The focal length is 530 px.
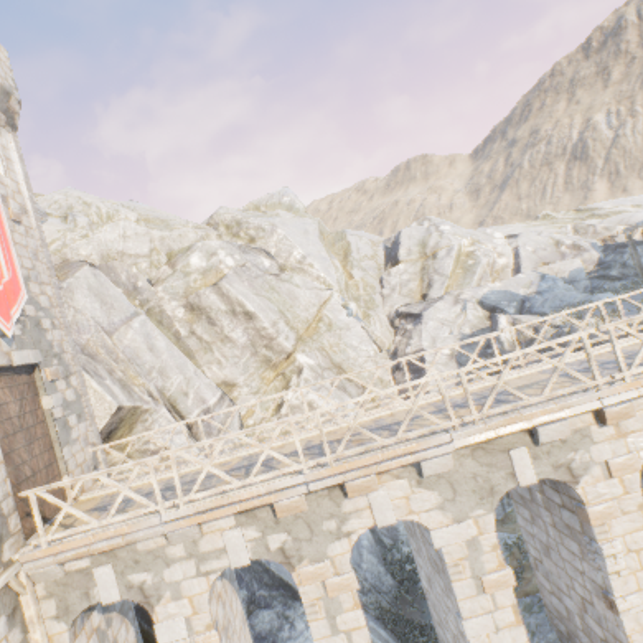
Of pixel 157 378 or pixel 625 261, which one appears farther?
pixel 625 261

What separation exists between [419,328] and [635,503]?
18282 millimetres

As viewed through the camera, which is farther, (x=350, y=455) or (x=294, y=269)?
(x=294, y=269)

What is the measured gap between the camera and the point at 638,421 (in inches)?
460

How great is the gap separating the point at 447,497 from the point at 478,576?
1.68 m

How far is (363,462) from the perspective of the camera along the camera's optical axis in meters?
10.8

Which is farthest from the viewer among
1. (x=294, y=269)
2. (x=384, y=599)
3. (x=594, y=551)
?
(x=294, y=269)

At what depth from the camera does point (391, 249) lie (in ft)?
121

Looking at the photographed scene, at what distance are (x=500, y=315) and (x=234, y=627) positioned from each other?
703 inches

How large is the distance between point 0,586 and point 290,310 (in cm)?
2087

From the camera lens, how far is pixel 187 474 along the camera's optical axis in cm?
1365

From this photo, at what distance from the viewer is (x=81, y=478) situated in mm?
10150

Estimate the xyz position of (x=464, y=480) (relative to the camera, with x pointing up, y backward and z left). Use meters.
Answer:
(-3.21, -11.27, -2.78)

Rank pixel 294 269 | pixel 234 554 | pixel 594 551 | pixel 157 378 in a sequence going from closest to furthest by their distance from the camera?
pixel 234 554 → pixel 594 551 → pixel 157 378 → pixel 294 269

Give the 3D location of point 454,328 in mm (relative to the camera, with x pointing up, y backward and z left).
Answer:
(-354, -29148, -6735)

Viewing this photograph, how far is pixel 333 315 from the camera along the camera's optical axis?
29.8 meters

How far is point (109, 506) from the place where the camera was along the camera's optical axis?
12247mm

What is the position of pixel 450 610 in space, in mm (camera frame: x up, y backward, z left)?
(-6325, -12209, -2721)

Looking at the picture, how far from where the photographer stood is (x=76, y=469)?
562 inches

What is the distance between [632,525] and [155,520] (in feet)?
31.2

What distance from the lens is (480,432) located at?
11042 millimetres

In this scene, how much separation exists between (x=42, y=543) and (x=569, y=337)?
11.4 metres
